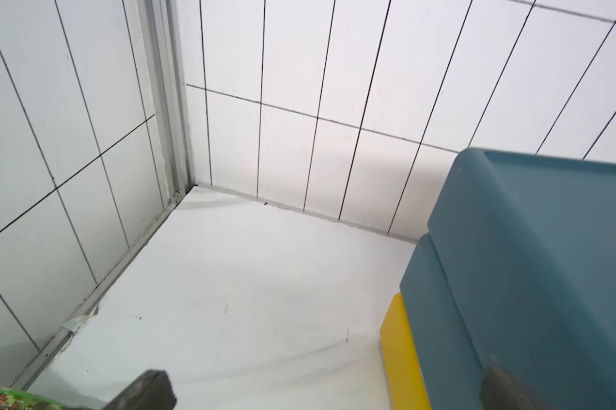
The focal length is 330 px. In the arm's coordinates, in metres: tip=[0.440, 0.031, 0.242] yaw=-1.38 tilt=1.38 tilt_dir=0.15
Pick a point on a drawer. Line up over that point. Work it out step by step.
Drawer: at (590, 280)
Spot straight below the gripper: below the picture
Offset right in the picture ≈ 0.128 m
Offset up in the picture ≈ 0.049 m
Picture right, in the arm's axes = (cos(yaw), sin(yaw)) = (cos(-1.38), sin(-1.38)) = (0.190, -0.982)
Picture up, in the arm's axes = (-sin(yaw), cos(yaw)) = (0.982, 0.190)
Move = offset right × picture right + offset up × picture up = 0.128 × (0.190, -0.982) + 0.049 × (0.982, 0.190) = (0.072, -0.116) m
Target = tip + move = (0.440, 0.031) + (0.072, -0.116) = (0.512, -0.085) m
Length of the move = √(0.072² + (-0.116)²) = 0.137 m
Lined up to begin with (within 0.02 m)? 0.137 ≥ 0.02, so no
